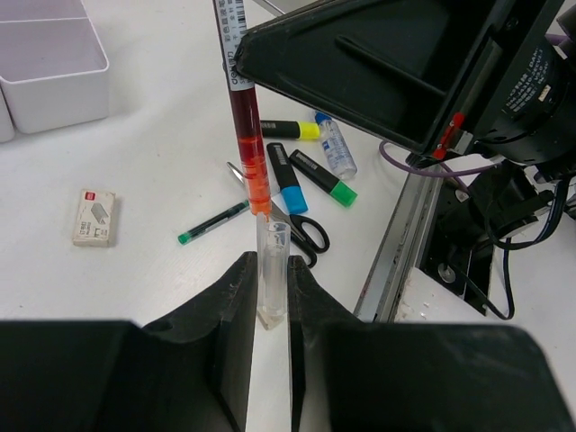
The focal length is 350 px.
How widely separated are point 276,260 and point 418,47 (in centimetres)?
9.7

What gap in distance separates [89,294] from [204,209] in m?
0.14

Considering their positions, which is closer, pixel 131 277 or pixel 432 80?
pixel 432 80

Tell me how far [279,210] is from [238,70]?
12.22 inches

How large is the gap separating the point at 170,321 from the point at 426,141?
114 millimetres

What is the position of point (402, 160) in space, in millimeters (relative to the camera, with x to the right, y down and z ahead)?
(190, -97, 565)

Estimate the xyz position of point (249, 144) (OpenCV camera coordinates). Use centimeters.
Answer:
(-1.3, -2.8, 12.9)

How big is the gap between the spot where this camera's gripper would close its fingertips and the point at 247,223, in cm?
25.7

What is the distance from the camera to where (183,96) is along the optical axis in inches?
17.93

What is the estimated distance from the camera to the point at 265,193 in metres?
0.14

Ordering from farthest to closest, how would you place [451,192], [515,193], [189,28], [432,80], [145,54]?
[451,192]
[189,28]
[145,54]
[515,193]
[432,80]

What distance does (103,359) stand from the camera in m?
0.03

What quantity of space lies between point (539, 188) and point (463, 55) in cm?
34.7

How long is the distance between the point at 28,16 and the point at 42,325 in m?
0.44

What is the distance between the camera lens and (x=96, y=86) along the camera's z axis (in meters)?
0.35

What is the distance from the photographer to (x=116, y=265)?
0.33 m

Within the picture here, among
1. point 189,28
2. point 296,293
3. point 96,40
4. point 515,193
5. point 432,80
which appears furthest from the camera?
point 189,28

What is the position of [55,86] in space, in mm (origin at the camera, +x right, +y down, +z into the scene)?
(-213, -125, 323)

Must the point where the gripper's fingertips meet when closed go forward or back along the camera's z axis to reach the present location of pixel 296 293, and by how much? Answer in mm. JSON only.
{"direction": "back", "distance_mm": 51}

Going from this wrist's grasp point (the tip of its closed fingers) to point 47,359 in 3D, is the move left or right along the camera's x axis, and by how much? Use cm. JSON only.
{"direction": "left", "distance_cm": 1.6}

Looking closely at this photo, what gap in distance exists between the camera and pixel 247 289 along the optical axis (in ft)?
0.35

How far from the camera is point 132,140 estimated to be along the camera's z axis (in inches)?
15.65

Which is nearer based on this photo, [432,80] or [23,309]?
[432,80]

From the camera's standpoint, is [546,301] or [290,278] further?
[546,301]

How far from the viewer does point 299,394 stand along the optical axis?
61 millimetres

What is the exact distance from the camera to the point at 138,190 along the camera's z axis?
1.221 feet

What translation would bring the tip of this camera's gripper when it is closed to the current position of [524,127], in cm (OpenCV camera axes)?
(12.6, -6.4, 2.5)
